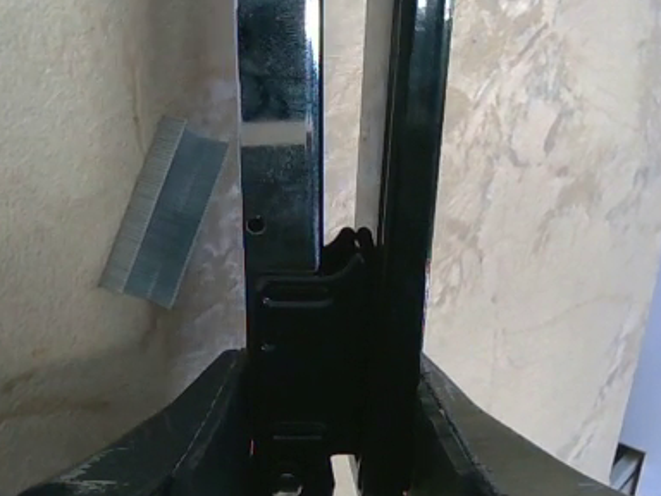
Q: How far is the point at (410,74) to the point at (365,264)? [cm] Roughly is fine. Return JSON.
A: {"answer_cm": 3}
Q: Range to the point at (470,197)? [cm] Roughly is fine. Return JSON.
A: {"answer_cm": 23}
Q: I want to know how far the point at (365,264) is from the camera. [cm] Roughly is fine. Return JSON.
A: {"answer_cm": 12}
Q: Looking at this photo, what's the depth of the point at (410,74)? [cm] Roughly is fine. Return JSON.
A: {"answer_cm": 10}
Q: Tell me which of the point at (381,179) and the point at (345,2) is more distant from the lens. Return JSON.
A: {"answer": "point at (345,2)"}
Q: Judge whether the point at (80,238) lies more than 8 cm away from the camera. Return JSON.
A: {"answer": true}
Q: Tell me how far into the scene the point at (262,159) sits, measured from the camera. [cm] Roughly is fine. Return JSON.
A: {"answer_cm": 11}
